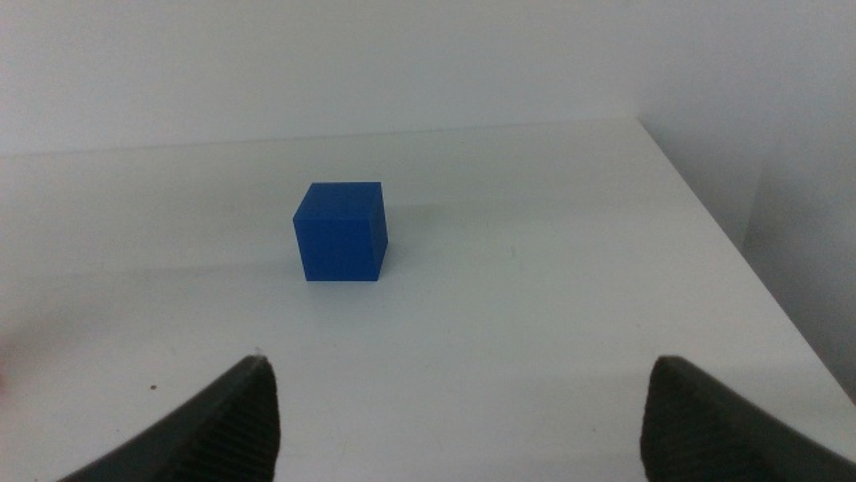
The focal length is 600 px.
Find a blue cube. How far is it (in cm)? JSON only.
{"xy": [340, 220], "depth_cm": 38.3}
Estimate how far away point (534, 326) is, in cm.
36.5
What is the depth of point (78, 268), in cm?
44.7
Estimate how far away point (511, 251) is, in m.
0.433
